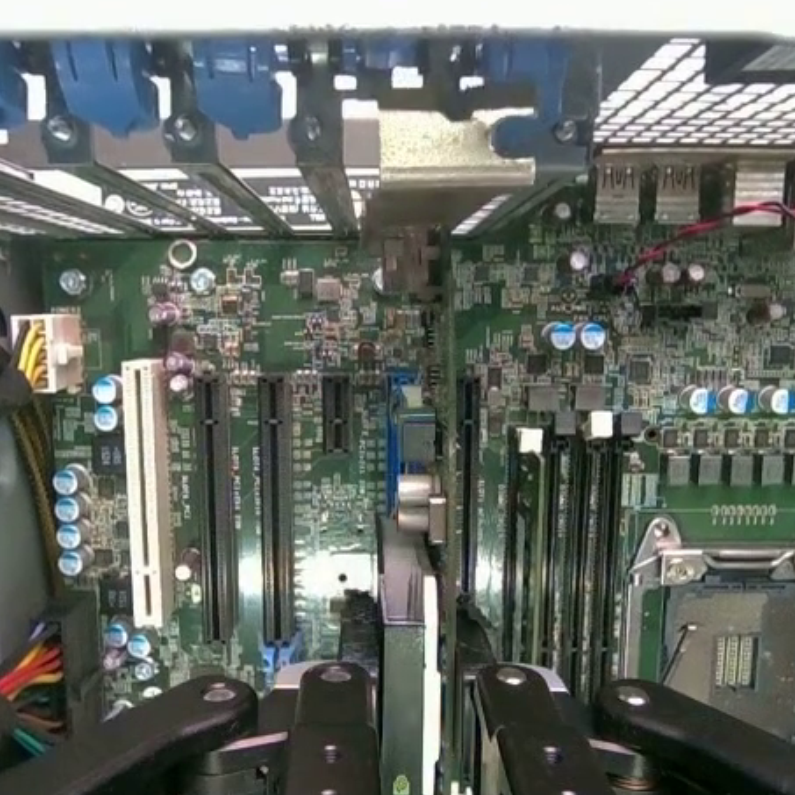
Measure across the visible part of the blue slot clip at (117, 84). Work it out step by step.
Physical size: about 1.3 cm
Opposite edges: (60, 89), (153, 82)
Size in the image = sqrt((153 - 60)^2 + (89 - 82)^2) = 93 px
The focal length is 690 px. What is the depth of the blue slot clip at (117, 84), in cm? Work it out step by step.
Depth = focal length * physical size / size in the image = 690 * 1.3 / 93 = 9.6 cm
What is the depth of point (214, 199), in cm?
15.2
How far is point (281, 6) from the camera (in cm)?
6.9
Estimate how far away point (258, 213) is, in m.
0.17
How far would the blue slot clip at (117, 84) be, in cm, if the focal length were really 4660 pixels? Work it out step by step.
Depth = focal length * physical size / size in the image = 4660 * 1.3 / 93 = 65.1 cm
